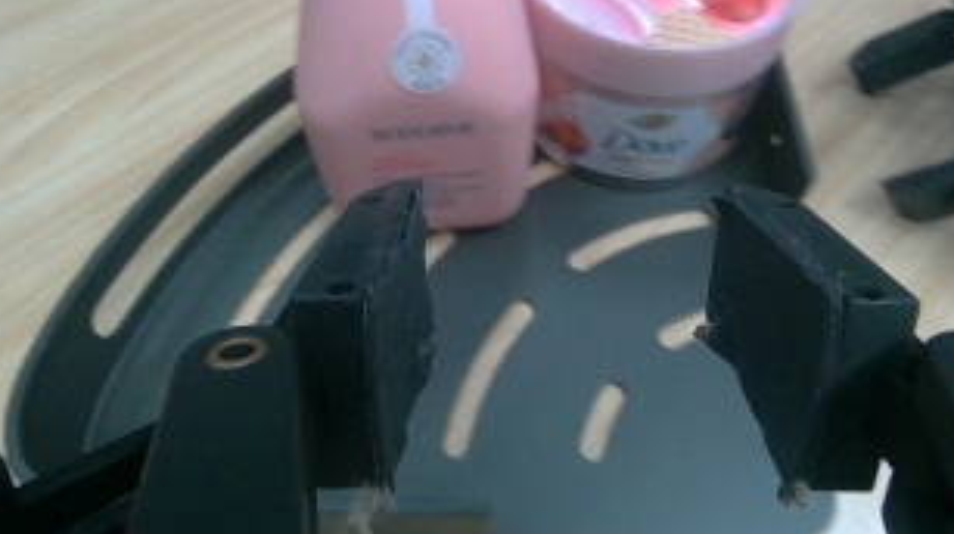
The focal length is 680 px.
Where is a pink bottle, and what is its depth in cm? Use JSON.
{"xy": [414, 79], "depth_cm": 17.5}
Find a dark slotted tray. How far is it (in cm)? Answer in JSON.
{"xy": [682, 482], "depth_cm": 19.7}
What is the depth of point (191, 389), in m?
0.066
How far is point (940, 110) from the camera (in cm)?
28.6
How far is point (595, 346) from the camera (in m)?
0.221
